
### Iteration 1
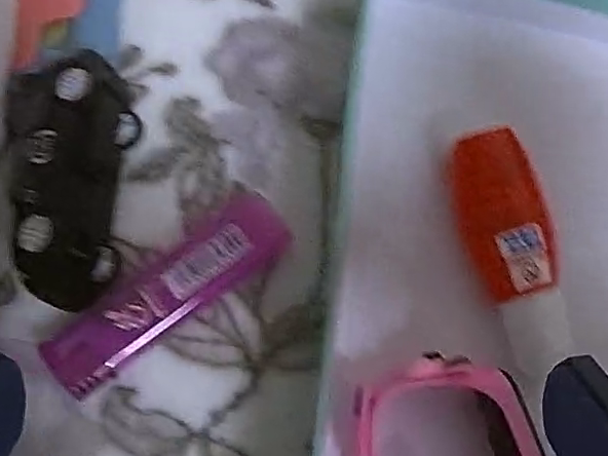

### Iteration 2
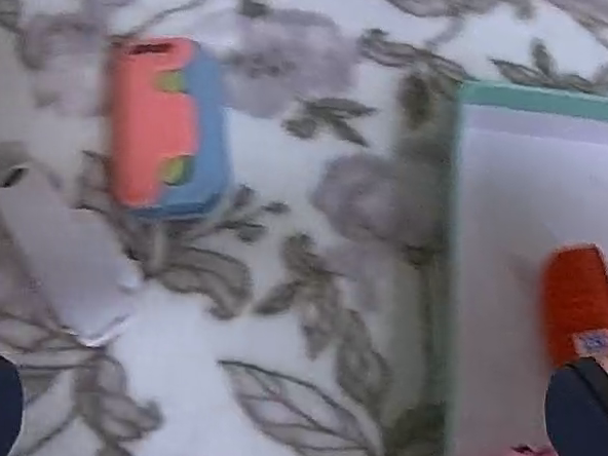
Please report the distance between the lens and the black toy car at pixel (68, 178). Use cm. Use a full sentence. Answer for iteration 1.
The depth of the black toy car at pixel (68, 178) is 16.3 centimetres.
